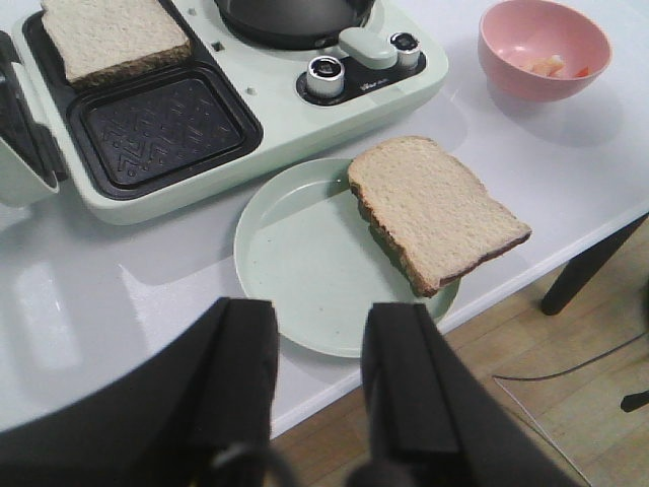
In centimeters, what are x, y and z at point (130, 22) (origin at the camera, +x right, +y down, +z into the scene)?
(-17.9, -18.1, 45.9)

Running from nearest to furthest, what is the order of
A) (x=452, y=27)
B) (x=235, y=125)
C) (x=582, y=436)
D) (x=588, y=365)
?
1. (x=235, y=125)
2. (x=452, y=27)
3. (x=582, y=436)
4. (x=588, y=365)

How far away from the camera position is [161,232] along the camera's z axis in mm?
421

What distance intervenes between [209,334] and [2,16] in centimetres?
62.0

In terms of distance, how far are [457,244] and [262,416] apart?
32.7 centimetres

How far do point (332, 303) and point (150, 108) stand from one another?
0.225m

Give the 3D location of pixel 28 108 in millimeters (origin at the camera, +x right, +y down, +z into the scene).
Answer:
(-224, -85, 379)

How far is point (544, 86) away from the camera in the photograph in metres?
0.483

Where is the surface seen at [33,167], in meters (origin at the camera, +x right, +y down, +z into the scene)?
(-0.177, -0.032, 0.305)

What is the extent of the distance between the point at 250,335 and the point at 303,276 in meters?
0.302

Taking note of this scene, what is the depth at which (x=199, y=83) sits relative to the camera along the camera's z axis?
1.454 ft

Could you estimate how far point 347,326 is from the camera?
1.245 ft

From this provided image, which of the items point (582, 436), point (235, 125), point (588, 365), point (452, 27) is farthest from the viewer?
point (588, 365)

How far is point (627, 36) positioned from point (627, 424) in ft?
3.066

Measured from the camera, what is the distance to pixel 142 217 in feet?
1.267

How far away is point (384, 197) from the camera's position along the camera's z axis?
405mm

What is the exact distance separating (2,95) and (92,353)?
0.192m

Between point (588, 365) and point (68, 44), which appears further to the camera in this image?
point (588, 365)

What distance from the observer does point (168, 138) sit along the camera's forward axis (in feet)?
1.335

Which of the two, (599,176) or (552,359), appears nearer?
(599,176)

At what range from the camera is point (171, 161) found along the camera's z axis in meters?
0.392

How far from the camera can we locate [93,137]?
39.9cm

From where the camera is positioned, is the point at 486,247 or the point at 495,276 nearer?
the point at 486,247
